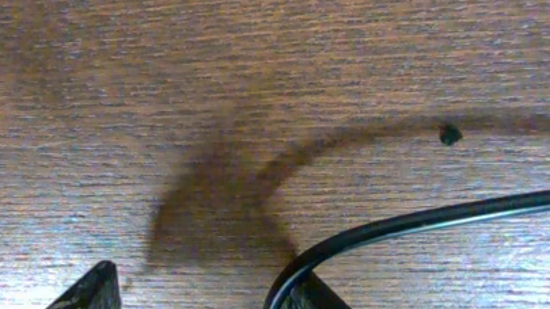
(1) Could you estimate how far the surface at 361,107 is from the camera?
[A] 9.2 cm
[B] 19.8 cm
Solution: [A]
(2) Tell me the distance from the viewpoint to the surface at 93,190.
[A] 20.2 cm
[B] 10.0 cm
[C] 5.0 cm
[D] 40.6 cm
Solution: [B]
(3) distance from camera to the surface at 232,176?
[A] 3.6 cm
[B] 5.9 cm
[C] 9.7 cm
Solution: [C]
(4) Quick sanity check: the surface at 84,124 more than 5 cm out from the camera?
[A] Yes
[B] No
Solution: [A]
